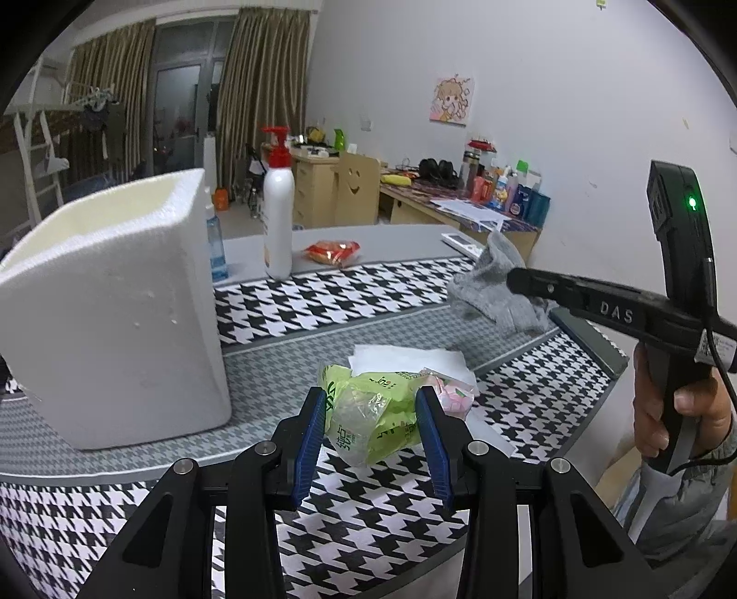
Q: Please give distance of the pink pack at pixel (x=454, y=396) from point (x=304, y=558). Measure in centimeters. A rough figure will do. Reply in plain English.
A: Measured in 3D, the distance from the pink pack at pixel (x=454, y=396) to point (x=304, y=558) is 14 cm.
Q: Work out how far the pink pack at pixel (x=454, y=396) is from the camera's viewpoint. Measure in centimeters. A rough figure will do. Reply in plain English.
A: The pink pack at pixel (x=454, y=396) lies at roughly 13 cm from the camera.
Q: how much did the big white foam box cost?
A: can't tell its price from a photo.
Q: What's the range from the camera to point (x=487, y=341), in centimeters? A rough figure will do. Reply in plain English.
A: Point (x=487, y=341) has a depth from the camera of 33 cm.
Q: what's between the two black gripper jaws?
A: a crinkled green plastic pack
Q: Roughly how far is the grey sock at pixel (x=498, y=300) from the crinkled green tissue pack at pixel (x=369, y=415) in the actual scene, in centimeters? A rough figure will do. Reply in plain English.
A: A string stretched from the grey sock at pixel (x=498, y=300) to the crinkled green tissue pack at pixel (x=369, y=415) would measure 14 cm.
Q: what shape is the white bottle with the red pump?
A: it's a tall cylinder that narrows at the top.
